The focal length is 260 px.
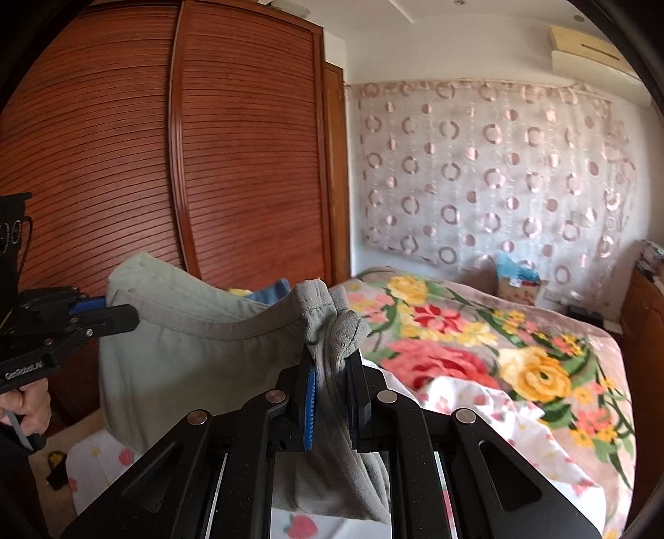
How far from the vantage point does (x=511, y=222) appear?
1431mm

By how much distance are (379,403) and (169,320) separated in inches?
6.15

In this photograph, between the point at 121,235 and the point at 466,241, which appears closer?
the point at 121,235

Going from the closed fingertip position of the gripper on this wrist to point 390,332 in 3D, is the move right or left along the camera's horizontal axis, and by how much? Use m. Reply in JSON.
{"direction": "right", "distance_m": 0.213}

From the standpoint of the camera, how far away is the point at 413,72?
4.656 feet

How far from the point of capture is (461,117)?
1.363 m

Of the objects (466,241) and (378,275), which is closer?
(378,275)

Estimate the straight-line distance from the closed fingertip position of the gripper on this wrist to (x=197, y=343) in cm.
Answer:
9.3

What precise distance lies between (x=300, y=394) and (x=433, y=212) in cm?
196.7

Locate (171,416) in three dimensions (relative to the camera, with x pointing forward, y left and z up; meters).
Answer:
(0.146, 0.109, -0.088)

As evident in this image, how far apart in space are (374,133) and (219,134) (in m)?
1.532

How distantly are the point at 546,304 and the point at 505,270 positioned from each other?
16.05 inches

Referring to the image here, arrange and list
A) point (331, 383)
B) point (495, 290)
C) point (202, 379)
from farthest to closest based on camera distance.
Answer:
point (495, 290)
point (202, 379)
point (331, 383)

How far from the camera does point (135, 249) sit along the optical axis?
2.016ft

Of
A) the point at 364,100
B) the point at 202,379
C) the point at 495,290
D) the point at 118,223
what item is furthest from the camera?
the point at 364,100

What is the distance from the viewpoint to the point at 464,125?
1372 millimetres

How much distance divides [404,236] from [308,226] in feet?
3.660

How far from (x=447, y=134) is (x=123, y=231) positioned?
192.3 centimetres

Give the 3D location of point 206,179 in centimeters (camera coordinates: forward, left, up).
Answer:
(73.5, 39.0, 35.7)

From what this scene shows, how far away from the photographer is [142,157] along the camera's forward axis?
1.798 feet

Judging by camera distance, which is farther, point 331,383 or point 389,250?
point 389,250

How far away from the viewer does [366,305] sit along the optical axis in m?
1.044

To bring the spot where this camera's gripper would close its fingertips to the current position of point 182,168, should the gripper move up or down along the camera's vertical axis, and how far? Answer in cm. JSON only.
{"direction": "up", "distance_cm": 40.6}

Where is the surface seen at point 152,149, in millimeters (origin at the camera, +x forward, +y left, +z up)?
(566, 510, 412)

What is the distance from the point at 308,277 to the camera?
1241mm

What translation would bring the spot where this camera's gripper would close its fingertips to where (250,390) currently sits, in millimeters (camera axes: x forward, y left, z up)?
(20, 49, -25)

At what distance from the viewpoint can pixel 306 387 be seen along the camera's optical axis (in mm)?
84
